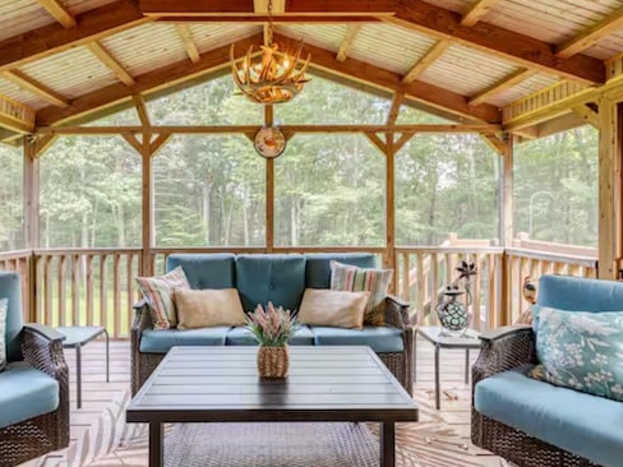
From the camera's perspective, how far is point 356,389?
7.62ft

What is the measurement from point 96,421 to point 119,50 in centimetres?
331

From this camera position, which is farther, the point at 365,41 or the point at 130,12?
the point at 365,41

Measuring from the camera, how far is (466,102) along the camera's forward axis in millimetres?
5412

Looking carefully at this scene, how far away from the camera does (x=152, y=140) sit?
17.0ft

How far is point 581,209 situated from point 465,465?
282cm

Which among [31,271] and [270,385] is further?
[31,271]

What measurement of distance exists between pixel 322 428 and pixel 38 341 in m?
1.77

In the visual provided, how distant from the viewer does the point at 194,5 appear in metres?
3.57

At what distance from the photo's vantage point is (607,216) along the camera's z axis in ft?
12.9

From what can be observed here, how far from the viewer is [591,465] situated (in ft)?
7.06

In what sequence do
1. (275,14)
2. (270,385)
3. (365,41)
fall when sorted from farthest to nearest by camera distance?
(365,41) > (275,14) > (270,385)

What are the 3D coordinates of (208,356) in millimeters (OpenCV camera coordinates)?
(-616, 734, 2821)

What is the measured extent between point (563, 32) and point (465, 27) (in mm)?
711

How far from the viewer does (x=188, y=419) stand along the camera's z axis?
2.05 metres

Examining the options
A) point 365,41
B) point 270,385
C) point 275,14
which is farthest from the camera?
point 365,41

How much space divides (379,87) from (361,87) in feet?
0.68

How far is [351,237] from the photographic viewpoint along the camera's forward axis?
5446 millimetres

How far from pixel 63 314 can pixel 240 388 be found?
356 centimetres

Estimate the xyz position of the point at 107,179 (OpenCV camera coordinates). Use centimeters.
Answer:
(-238, -63, 539)

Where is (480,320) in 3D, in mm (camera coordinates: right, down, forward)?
(1891, 978, 5473)

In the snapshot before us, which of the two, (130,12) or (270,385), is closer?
(270,385)

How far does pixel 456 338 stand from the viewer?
352cm
